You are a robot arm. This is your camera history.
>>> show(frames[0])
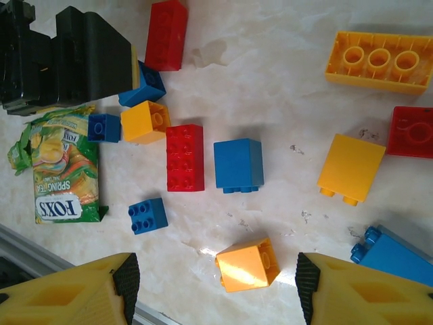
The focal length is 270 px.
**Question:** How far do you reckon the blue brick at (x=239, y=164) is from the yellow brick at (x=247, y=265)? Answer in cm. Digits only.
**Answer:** 7.9

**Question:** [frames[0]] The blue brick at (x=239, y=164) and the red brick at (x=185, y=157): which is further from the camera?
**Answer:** red brick

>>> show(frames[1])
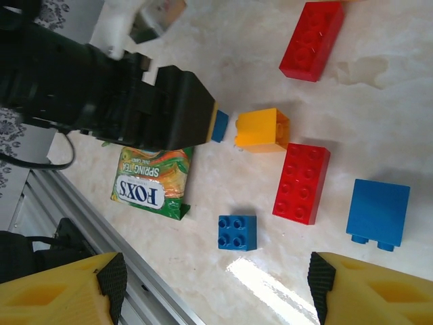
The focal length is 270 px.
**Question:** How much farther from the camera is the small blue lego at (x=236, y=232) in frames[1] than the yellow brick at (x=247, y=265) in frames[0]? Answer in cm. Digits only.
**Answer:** 3.6

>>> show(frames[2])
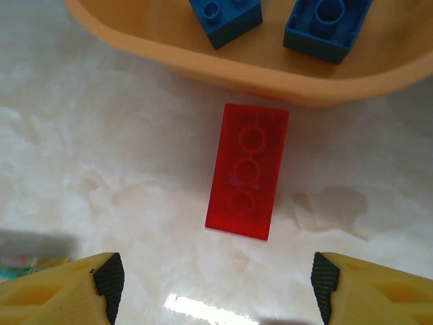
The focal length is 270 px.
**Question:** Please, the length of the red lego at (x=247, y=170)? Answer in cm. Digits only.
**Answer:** 6.4

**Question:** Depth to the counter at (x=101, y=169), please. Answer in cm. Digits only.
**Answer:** 17.3

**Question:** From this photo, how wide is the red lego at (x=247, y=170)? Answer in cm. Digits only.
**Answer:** 3.2

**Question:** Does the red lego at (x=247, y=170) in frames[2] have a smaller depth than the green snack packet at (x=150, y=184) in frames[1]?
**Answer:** Yes.

